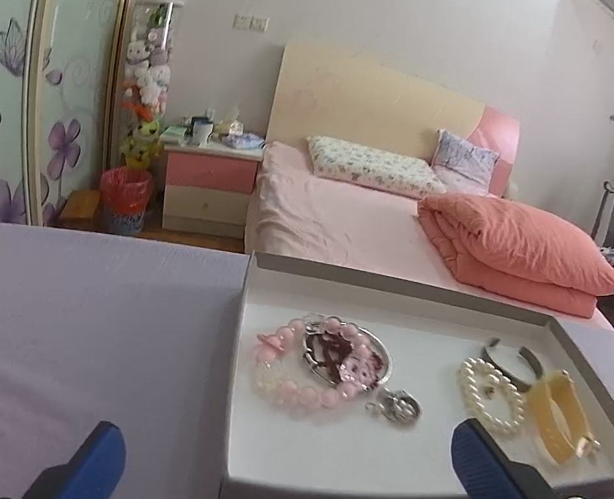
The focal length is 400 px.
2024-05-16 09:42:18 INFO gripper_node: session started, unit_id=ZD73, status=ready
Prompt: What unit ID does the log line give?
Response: The unit ID in the log line is ZD73.

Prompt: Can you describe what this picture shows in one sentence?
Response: A shallow white box holding bracelets and other jewelry sits on a pale purple surface in a bedroom, with a pink bed, a nightstand and a cabinet of soft toys behind it.

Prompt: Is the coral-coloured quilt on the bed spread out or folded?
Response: Folded up

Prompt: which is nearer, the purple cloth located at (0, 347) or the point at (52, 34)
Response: the purple cloth located at (0, 347)

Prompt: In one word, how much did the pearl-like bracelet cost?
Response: Unknown

